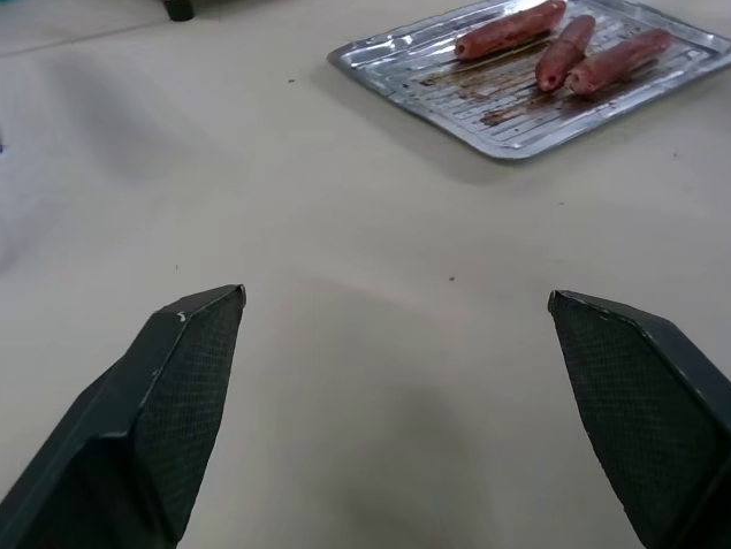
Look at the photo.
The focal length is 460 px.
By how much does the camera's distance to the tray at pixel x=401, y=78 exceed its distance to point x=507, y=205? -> 6.8cm
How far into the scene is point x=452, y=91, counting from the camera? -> 24.0cm
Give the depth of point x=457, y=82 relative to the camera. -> 24.7cm
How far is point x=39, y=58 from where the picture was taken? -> 27.9cm
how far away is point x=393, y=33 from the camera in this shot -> 27.3cm
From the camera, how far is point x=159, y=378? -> 6.2cm
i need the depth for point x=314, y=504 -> 9.7cm
